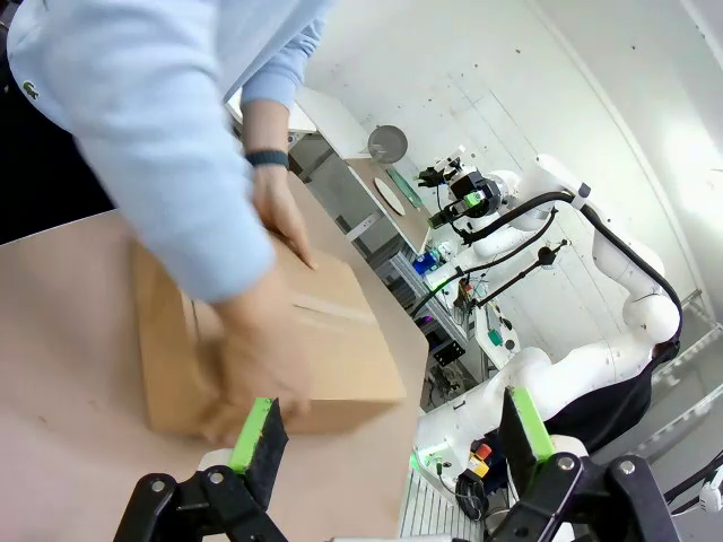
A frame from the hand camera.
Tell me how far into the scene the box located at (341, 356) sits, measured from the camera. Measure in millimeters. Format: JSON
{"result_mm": 511}
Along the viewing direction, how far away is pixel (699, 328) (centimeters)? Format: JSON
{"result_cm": 256.1}
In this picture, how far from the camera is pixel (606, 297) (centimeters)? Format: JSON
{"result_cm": 307.8}
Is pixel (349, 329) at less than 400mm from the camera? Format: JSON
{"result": false}
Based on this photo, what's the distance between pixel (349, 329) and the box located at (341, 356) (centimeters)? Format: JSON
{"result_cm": 6.5}
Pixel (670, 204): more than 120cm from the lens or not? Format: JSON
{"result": true}
